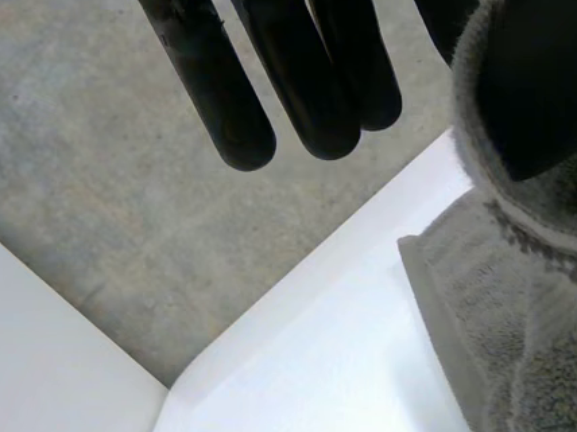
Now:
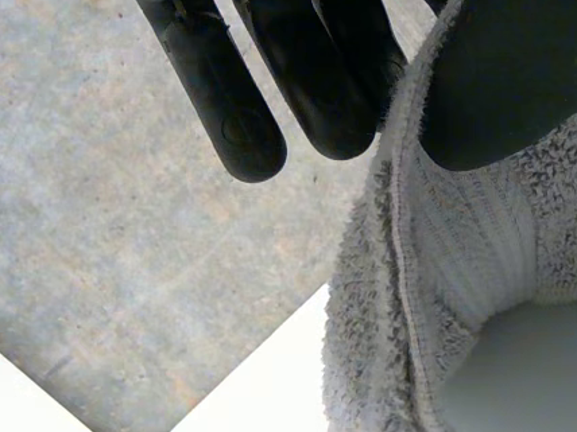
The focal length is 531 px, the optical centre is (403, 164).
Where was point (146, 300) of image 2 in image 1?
[172, 234]
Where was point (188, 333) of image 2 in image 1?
[212, 266]
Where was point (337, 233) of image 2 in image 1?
[354, 176]
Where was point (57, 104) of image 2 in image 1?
[85, 44]
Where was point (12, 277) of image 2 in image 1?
[49, 209]
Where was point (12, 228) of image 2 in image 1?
[47, 163]
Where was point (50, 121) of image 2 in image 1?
[79, 61]
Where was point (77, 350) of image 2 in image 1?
[110, 278]
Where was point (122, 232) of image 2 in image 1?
[148, 169]
